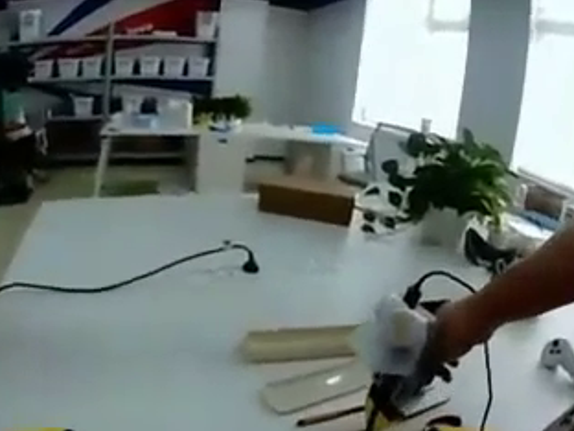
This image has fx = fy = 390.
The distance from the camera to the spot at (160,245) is 90.1 centimeters.
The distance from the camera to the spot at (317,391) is 50.0 centimeters.
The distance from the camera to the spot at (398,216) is 109.6 centimeters.
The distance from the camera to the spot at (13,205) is 337.1 centimeters.
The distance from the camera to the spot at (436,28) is 341.5 centimeters.
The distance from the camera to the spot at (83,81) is 503.8 centimeters.
